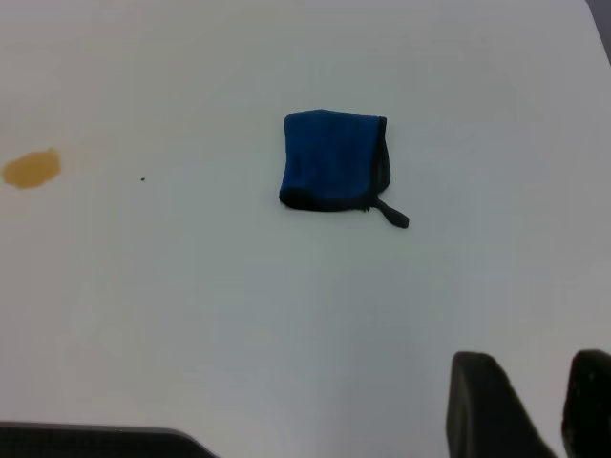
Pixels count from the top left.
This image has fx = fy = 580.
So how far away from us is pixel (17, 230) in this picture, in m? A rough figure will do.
Approximately 0.56 m.
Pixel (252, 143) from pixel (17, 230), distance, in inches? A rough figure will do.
My estimate is 10 in.
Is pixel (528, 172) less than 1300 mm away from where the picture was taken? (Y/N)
Y
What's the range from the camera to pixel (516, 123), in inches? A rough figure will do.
I'd say 25 in.
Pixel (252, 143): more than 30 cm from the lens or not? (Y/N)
Y
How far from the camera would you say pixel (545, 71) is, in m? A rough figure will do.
It's about 0.67 m away.
